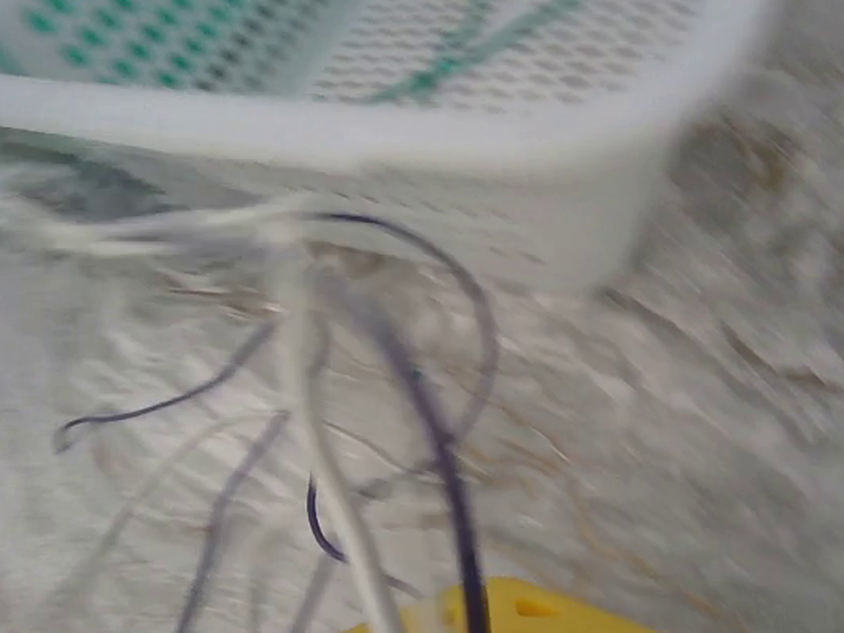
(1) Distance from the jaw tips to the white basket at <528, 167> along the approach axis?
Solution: 0.042 metres
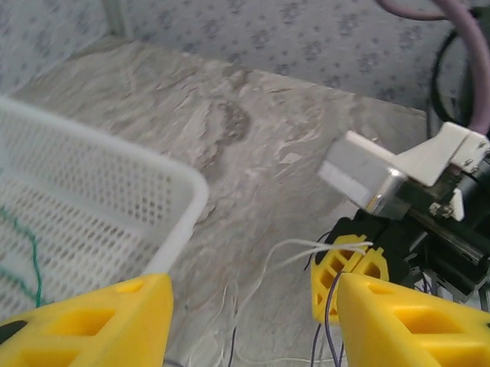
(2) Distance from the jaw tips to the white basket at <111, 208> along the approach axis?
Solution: 0.259 metres
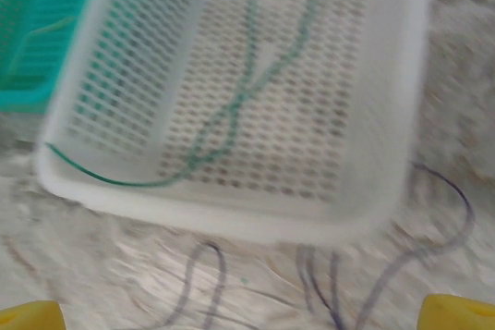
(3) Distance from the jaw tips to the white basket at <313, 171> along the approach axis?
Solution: 0.210 metres
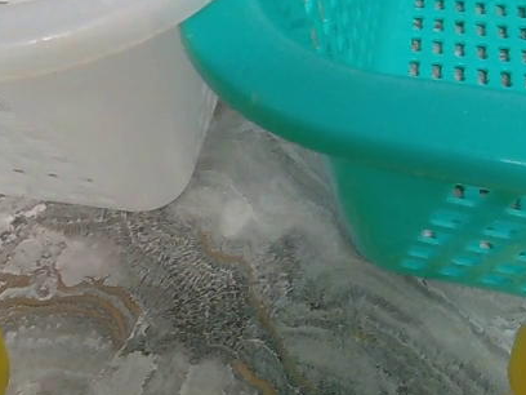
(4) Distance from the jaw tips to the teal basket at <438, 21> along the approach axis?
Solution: 0.165 metres
